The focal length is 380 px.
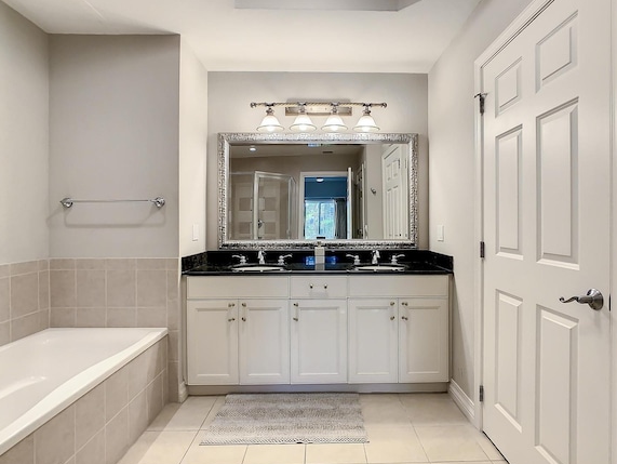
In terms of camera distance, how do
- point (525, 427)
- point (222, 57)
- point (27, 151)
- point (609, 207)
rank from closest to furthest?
1. point (609, 207)
2. point (525, 427)
3. point (27, 151)
4. point (222, 57)

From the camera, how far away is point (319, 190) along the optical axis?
10.1 ft

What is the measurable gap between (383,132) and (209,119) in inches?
55.3

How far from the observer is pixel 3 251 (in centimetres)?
213

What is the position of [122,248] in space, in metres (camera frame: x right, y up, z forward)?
(-1.19, -0.10, 2.47)

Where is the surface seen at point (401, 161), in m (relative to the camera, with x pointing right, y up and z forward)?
(0.76, 0.57, 3.07)

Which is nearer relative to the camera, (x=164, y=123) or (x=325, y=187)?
(x=164, y=123)

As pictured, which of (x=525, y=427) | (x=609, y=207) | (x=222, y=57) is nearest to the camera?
(x=609, y=207)

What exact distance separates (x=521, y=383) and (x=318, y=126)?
2283mm

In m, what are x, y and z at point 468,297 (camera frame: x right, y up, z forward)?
(0.96, -0.40, 2.24)

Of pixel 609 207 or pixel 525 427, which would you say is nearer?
pixel 609 207

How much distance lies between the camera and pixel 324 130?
3072 mm

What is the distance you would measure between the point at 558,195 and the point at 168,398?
247cm

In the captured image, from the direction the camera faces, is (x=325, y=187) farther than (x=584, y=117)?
Yes

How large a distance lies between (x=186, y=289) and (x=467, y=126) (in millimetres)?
2041

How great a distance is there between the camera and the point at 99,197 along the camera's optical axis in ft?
8.13

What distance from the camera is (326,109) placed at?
304 cm

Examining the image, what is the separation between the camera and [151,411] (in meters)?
2.25

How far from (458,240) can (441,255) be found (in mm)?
343

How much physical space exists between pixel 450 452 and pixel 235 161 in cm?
245

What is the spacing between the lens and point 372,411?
233cm

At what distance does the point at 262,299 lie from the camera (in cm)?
254

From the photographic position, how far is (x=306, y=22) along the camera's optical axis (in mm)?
2305
